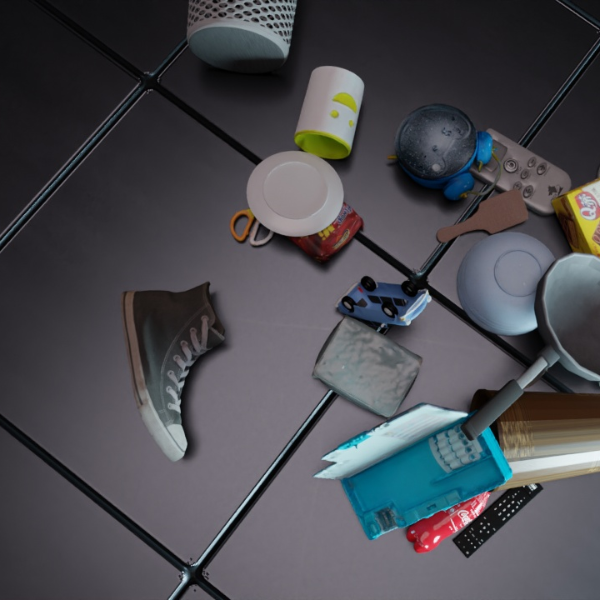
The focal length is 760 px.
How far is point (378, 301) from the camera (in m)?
0.997
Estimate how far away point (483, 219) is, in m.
1.101
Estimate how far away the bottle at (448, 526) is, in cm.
101.5
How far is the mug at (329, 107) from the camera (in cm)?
109.7
